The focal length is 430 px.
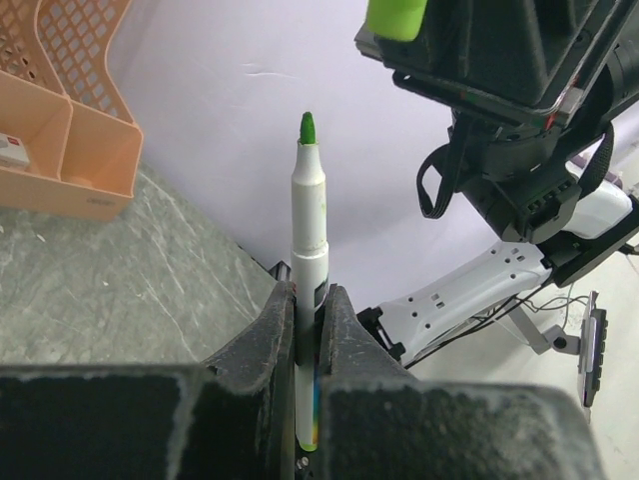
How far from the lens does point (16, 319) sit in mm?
325

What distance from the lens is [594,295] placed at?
2.143 ft

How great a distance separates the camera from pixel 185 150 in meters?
0.679

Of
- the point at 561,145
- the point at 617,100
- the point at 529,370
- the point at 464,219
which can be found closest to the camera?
the point at 617,100

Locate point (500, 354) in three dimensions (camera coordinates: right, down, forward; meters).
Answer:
(0.483, 0.304, 1.125)

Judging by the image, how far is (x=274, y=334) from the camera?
3.77 inches

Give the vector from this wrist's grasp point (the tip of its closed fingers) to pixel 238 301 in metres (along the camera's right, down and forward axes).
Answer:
(-0.108, 0.064, 0.432)

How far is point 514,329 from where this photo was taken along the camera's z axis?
0.838 meters

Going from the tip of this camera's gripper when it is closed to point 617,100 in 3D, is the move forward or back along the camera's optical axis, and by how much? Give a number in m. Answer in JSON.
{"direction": "forward", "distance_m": 0.063}

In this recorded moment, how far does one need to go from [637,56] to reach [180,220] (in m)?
0.532

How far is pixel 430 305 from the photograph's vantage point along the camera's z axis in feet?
1.531

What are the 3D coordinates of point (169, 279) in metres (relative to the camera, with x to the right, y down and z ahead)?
(-0.171, 0.045, 0.497)

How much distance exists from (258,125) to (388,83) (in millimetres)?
207

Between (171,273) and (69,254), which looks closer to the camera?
(69,254)

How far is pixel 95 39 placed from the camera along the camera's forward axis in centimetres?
51.7

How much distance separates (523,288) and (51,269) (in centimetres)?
46.3

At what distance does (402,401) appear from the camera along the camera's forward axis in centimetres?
3.3

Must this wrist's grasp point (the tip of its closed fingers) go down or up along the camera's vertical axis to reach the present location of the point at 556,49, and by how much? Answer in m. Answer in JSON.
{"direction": "up", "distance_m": 0.071}

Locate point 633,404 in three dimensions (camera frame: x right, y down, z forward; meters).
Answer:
(0.944, 0.494, 1.245)

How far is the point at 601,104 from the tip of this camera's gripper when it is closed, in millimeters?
184

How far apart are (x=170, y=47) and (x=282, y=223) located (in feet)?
1.019

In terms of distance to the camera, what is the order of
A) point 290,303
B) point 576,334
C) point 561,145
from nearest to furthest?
point 290,303 → point 561,145 → point 576,334

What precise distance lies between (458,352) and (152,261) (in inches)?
34.30

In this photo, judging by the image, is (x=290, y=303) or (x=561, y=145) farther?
(x=561, y=145)

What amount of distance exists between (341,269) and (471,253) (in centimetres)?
23.7

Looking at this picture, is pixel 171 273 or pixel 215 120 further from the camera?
pixel 215 120

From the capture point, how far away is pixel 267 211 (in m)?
0.728
